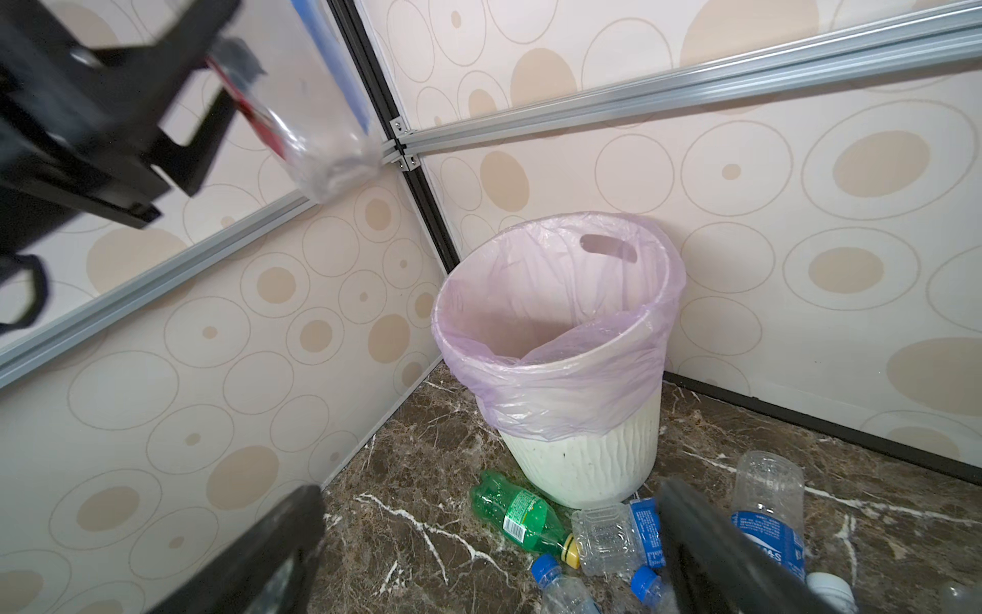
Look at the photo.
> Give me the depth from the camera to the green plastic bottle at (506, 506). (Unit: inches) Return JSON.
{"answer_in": 17.8}
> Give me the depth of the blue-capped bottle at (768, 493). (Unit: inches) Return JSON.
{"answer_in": 14.7}
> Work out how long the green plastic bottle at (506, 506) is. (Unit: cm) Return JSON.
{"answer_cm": 15.0}
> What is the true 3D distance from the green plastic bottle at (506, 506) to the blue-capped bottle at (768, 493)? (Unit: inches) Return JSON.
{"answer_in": 11.7}
